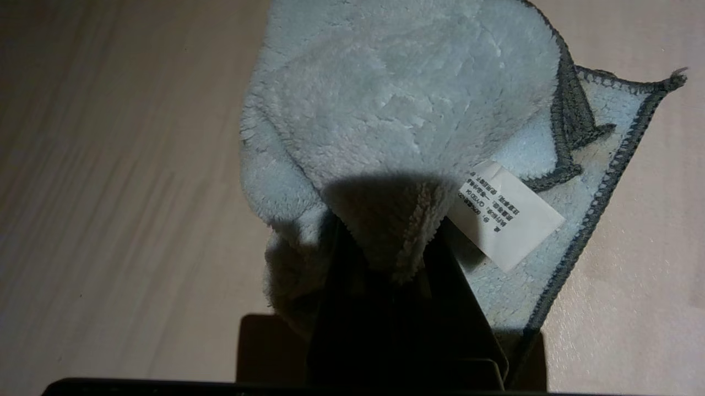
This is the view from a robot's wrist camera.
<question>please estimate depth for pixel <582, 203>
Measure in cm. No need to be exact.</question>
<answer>About 13 cm.</answer>
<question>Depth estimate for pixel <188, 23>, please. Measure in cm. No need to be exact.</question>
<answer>Around 18 cm.</answer>
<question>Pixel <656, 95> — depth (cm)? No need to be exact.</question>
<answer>Depth: 14 cm.</answer>
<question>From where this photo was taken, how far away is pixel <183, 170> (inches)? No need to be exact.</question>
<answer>I'd estimate 6 in.</answer>
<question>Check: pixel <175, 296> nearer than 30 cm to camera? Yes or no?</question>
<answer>Yes</answer>
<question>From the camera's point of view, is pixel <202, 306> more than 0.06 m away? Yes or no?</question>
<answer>Yes</answer>
